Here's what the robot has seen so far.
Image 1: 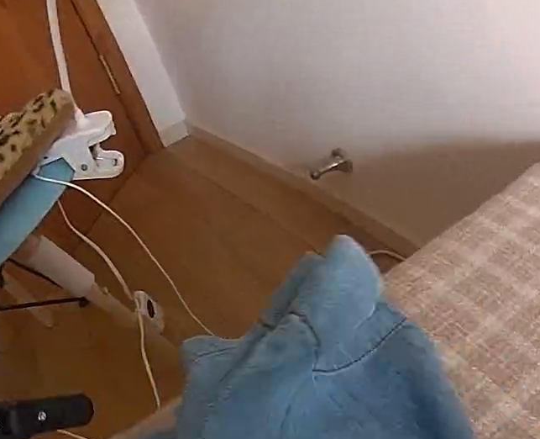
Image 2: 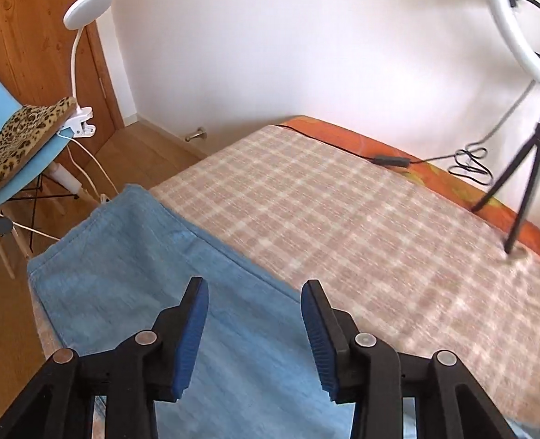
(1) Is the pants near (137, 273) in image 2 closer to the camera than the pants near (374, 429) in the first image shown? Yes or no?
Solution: no
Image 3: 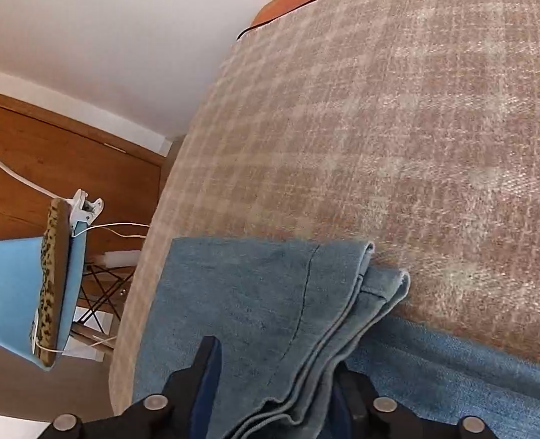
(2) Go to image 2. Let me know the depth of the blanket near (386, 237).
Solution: about 0.339 meters
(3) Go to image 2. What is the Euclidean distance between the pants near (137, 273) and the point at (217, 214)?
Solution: about 0.137 meters
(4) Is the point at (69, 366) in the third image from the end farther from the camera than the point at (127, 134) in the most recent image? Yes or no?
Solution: no
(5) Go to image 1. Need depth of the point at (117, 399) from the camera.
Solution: about 0.813 meters
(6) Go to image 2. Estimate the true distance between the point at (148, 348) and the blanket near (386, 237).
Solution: about 0.326 meters
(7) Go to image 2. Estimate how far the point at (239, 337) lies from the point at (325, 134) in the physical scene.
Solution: about 0.434 meters
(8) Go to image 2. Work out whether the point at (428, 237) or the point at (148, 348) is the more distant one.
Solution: the point at (428, 237)
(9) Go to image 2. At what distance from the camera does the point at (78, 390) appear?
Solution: about 0.052 meters
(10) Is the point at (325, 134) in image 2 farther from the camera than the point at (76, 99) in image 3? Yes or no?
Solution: no
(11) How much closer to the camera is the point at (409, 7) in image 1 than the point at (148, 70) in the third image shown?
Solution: 0.171 meters
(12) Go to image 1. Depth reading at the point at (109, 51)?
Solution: about 1.409 meters
